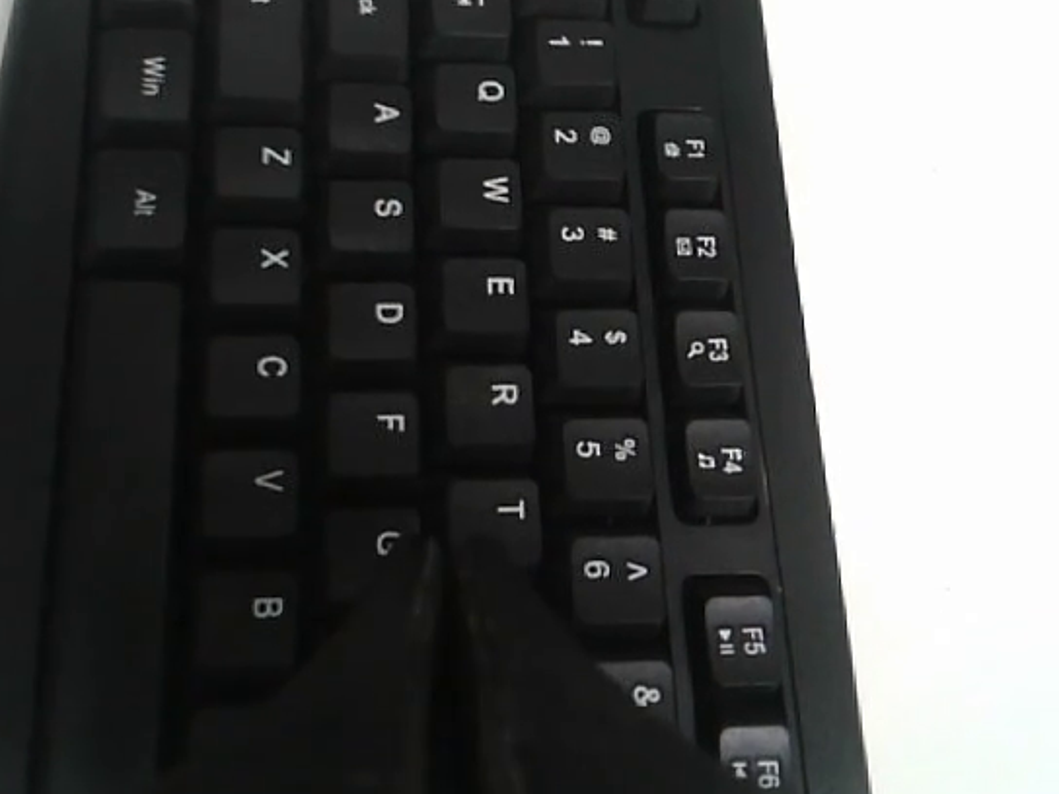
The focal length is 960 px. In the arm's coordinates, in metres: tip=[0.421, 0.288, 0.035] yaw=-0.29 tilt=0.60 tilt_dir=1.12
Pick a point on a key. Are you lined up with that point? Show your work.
Key: at (386, 115)
Spot straight below the gripper: (423, 647)
Gap right in the image ≈ -0.008 m
Gap up in the image ≈ 0.089 m
Image right, in the arm's axes = (cos(yaw), sin(yaw)) = (cos(-0.29), sin(-0.29)) = (0.958, -0.286)
Image up, in the arm's axes = (-sin(yaw), cos(yaw)) = (0.286, 0.958)
Move = gap right · image right + gap up · image up = -0.008 · (0.958, -0.286) + 0.089 · (0.286, 0.958) = (0.018, 0.088) m
New position = tip + move = (0.421, 0.288) + (0.018, 0.088) = (0.439, 0.376) m
Length of the move = √(0.018² + 0.088²) = 0.090 m
Lined up (within 0.02 m)? 0.090 ≥ 0.02, so no
